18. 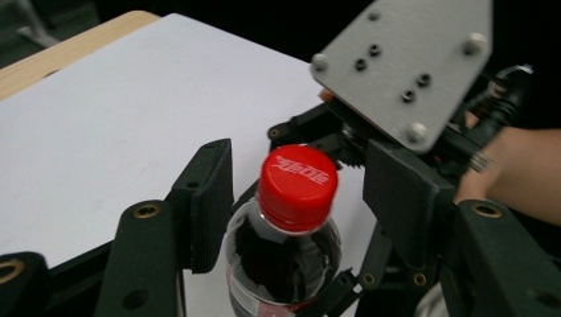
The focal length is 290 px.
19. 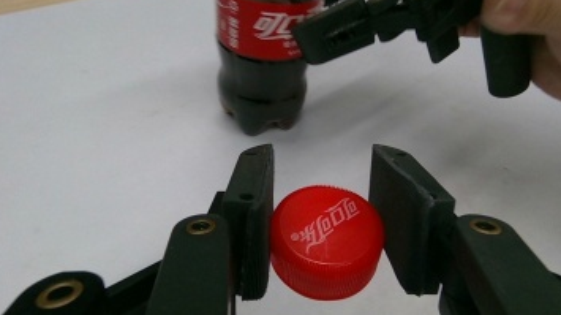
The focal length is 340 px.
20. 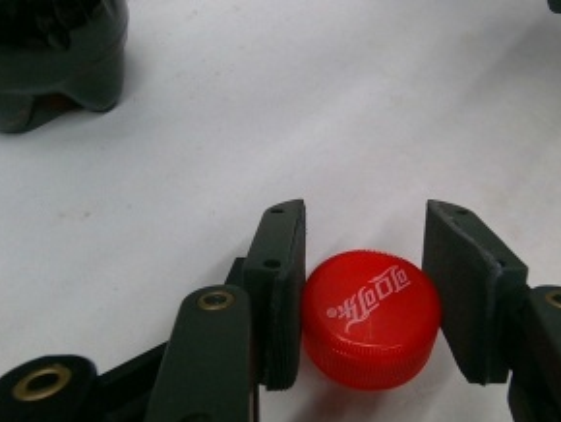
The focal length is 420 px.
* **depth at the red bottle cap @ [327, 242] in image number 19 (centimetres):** 8.5
